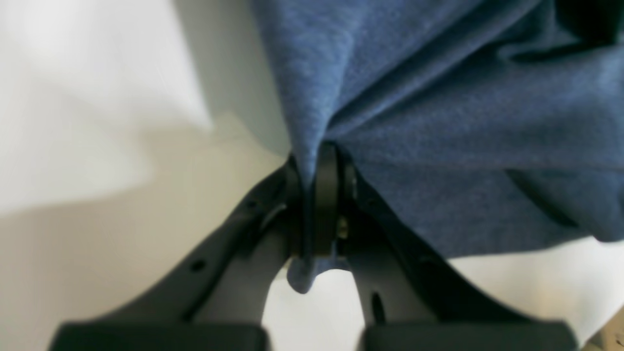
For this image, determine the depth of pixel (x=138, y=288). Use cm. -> 10.6 cm
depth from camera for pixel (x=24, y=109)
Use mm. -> 87 mm
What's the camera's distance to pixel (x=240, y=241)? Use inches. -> 2.8 in
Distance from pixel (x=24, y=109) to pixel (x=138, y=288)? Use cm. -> 7.5 cm
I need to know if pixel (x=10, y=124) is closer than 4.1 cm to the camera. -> no
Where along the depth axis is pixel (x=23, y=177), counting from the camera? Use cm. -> 9.1 cm
